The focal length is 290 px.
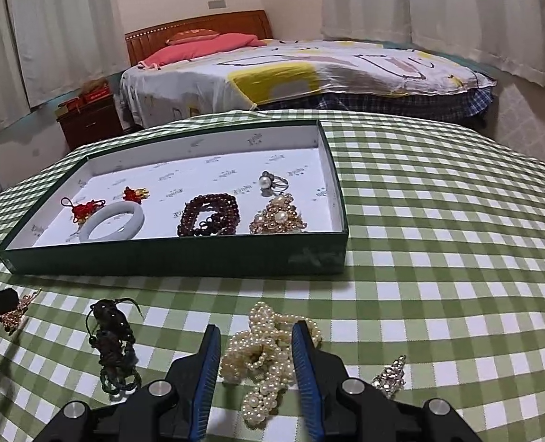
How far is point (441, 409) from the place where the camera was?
0.058 m

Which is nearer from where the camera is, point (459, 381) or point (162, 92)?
point (459, 381)

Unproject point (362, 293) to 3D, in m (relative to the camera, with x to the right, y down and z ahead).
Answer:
(0.056, 0.043, 0.168)

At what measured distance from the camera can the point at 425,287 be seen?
166 mm

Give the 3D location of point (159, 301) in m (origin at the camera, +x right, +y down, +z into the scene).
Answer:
(-0.074, 0.052, 0.176)

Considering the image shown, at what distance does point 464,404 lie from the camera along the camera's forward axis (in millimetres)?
101

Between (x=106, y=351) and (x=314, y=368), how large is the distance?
125 millimetres

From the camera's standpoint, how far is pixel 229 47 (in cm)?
190.9

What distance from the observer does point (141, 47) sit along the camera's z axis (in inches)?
77.55

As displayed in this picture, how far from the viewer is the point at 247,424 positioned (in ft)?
0.361

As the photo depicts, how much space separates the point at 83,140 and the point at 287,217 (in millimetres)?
2243

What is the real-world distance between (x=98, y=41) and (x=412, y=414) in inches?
105.42

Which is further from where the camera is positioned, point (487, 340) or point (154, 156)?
point (154, 156)

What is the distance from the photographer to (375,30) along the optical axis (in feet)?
4.936

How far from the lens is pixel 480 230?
20.5 cm

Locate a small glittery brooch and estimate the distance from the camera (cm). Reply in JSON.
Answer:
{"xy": [391, 371], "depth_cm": 12.2}

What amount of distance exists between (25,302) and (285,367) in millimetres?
233

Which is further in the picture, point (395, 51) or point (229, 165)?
point (395, 51)
